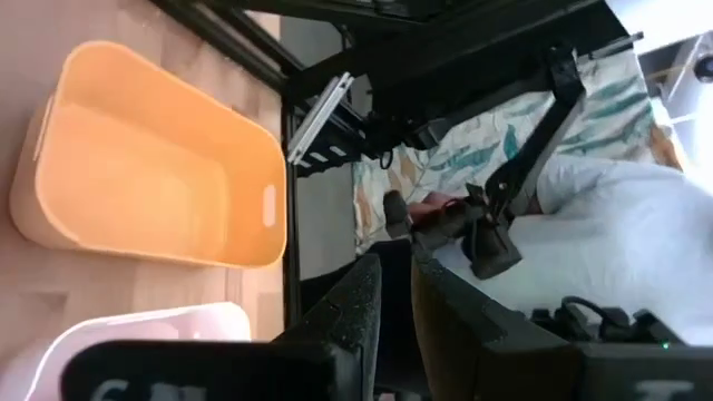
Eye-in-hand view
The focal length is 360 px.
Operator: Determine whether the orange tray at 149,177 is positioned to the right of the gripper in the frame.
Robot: no
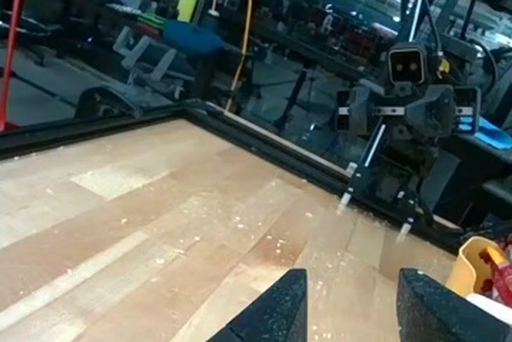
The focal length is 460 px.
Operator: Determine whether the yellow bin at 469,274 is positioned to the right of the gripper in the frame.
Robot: yes
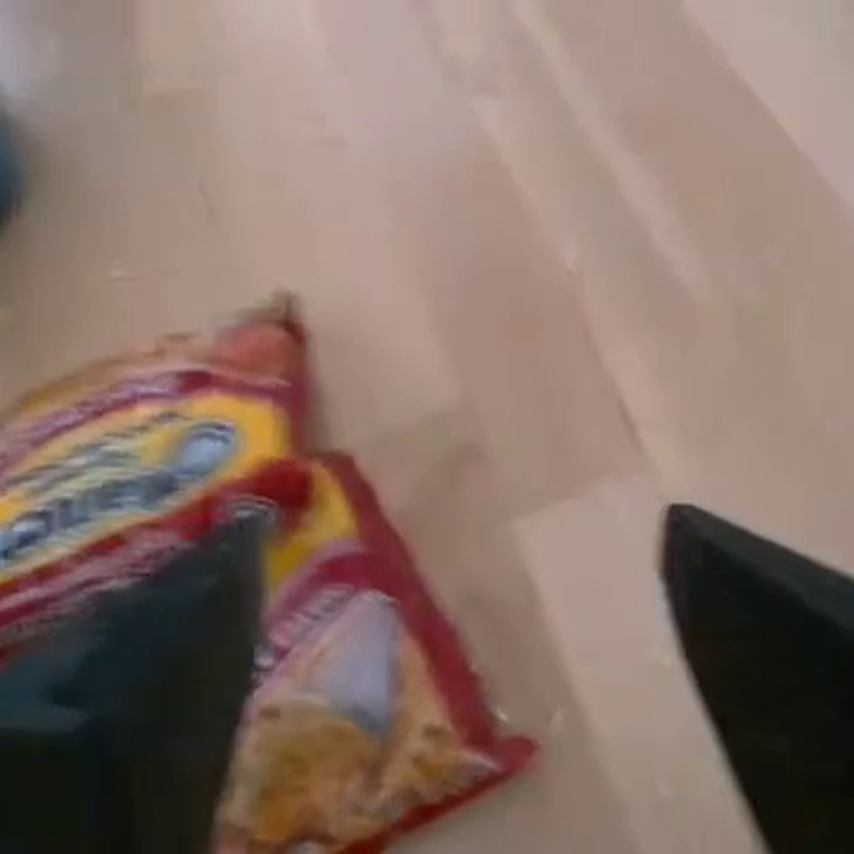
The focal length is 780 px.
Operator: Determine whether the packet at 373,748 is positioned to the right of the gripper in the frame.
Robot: no
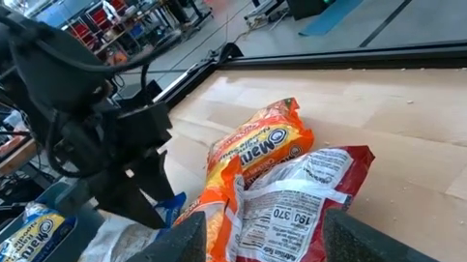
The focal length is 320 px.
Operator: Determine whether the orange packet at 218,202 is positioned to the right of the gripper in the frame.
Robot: no
